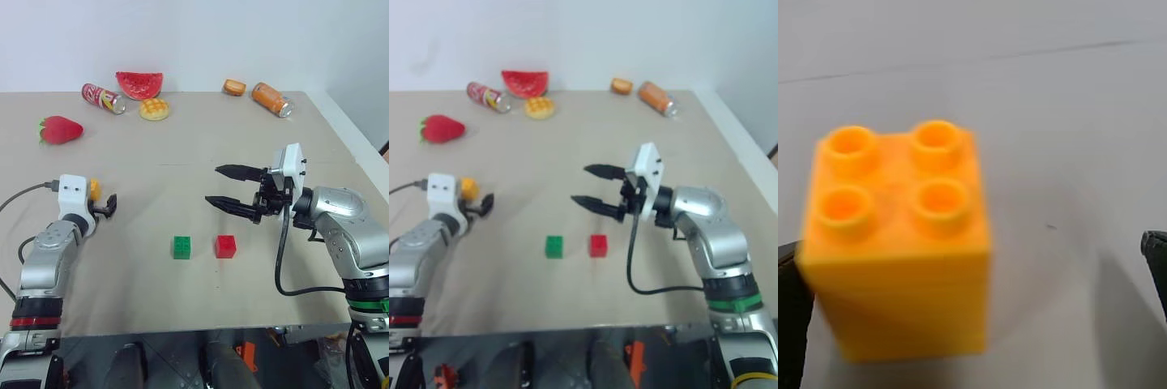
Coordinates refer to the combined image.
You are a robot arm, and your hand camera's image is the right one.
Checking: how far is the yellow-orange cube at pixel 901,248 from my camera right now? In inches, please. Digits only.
2.9
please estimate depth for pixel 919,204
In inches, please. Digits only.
3.0
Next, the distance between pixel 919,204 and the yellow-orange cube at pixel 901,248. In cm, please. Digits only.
0.8
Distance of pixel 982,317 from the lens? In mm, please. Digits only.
87
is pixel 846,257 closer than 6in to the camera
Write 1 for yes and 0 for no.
1
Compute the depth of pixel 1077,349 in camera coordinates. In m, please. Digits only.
0.098
